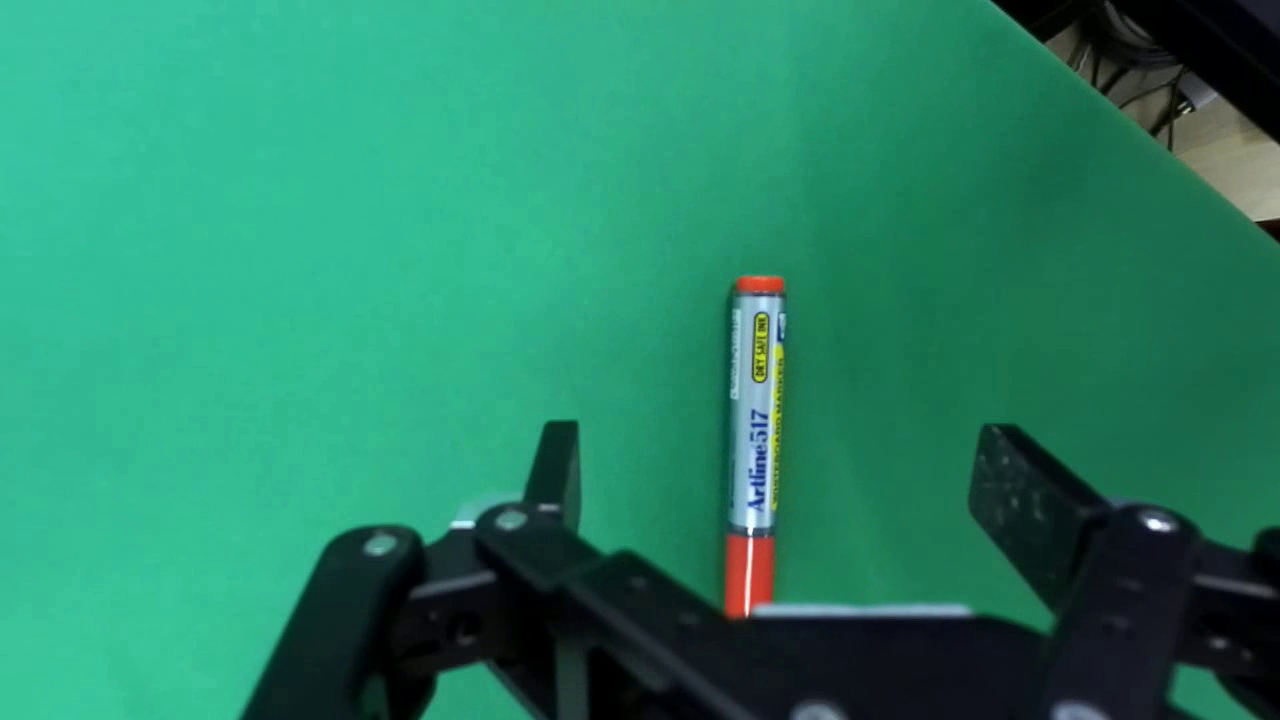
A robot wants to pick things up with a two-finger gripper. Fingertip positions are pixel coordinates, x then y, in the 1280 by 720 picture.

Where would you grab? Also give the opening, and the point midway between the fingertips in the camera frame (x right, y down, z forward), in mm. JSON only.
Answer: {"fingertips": [[697, 437], [804, 438]], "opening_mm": 40, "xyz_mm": [39, 27, 270]}

